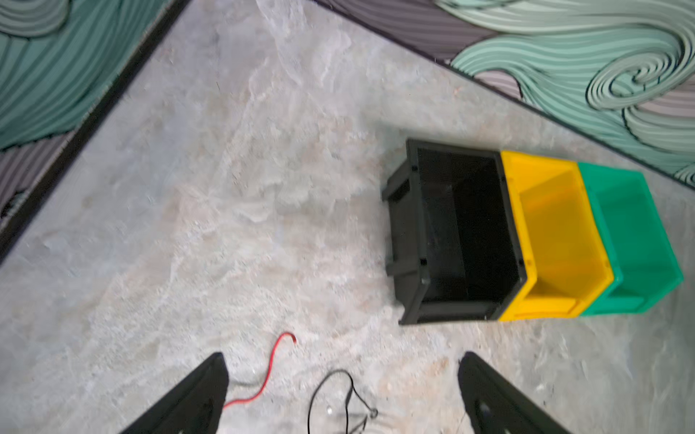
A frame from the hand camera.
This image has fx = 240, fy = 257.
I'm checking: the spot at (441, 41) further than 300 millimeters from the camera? Yes
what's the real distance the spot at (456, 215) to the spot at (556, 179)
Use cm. 13.3 centimeters
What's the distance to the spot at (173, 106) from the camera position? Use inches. 11.4 inches
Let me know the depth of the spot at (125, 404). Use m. 0.209 meters
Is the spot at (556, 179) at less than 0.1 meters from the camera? No
